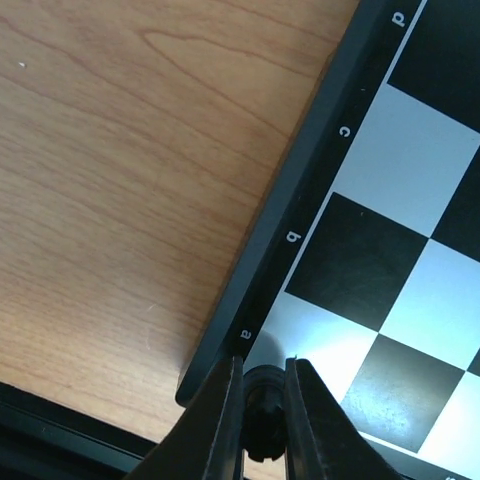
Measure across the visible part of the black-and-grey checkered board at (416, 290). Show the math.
True size ≈ 12.9 cm
Edge pixels: (416, 20), (416, 457)
Apparent size = 457 − 20 = 437 px
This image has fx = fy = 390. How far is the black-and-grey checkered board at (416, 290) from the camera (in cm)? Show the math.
Distance = focal length × true size ÷ apparent size = 390 × 12.9 ÷ 437 = 11.5 cm
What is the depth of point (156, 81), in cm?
11.5
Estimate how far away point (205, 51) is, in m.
0.12
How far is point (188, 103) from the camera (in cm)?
11.7
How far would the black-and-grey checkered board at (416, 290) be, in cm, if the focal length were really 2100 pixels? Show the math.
Distance = focal length × true size ÷ apparent size = 2100 × 12.9 ÷ 437 = 62.0 cm
